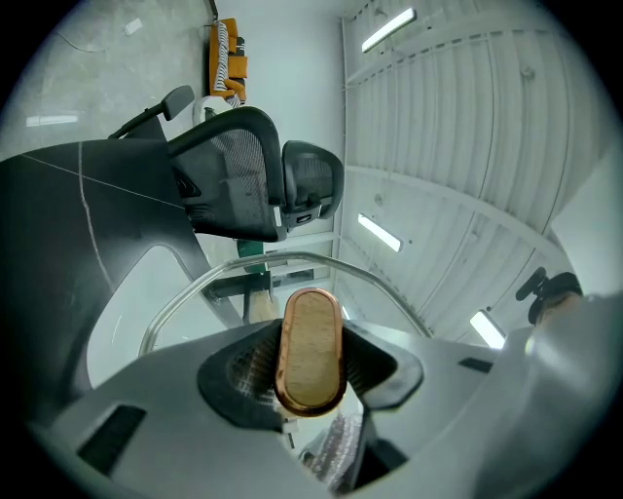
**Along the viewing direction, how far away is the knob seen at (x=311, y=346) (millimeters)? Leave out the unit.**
85

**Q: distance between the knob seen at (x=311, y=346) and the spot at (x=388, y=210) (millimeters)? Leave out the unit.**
2696

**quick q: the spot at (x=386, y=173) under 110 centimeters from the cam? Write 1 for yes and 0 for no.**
0

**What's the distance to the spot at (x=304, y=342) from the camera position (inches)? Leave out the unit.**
3.4

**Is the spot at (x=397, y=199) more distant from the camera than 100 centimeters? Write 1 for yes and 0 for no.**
1

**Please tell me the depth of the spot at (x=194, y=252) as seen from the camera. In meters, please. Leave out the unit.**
0.312

